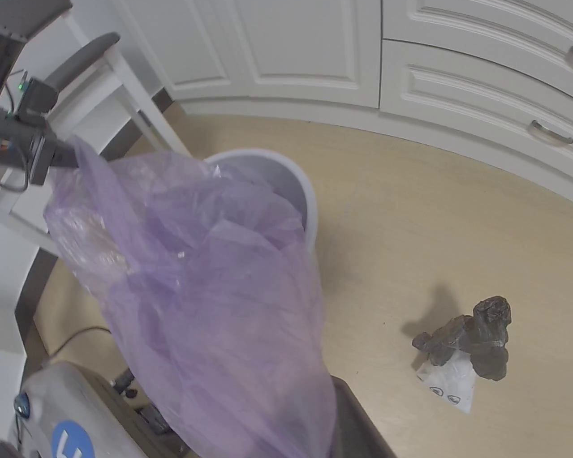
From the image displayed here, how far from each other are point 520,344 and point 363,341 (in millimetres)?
313

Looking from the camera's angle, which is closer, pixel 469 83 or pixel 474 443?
pixel 474 443

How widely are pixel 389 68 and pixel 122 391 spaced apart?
831 mm

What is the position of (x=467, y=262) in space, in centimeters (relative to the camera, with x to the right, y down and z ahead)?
(35.5, 5.7, 37.1)

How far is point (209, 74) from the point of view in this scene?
2.202ft

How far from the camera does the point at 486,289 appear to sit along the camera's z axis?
0.334m

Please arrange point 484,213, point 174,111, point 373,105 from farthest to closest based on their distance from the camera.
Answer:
point 174,111 → point 373,105 → point 484,213

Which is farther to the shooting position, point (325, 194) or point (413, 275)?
point (325, 194)

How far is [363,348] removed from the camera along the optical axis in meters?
0.349

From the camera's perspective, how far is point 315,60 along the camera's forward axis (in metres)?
0.496

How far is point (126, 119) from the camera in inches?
35.05

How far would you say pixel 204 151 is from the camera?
751 millimetres

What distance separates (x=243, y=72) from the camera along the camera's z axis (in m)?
0.617

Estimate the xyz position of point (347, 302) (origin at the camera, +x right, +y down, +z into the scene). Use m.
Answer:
(0.111, 0.134, 0.399)

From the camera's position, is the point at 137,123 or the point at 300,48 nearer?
the point at 300,48

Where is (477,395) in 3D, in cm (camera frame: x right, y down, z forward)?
(32.0, 27.6, 24.8)

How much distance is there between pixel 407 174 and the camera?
51.1 cm

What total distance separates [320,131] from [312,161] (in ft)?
0.406

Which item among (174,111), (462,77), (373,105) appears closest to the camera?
(462,77)

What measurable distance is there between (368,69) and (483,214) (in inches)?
16.29

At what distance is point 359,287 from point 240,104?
2.303ft

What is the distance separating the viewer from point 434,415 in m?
0.257

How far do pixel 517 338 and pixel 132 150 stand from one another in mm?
1401
